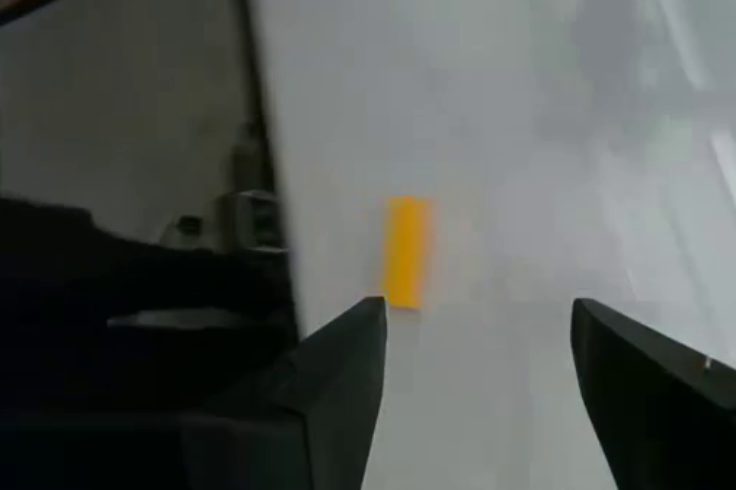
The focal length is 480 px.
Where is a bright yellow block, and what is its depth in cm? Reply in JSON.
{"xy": [405, 239], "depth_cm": 34.2}
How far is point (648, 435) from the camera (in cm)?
7.9
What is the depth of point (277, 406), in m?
0.06
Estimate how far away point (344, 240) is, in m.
0.36
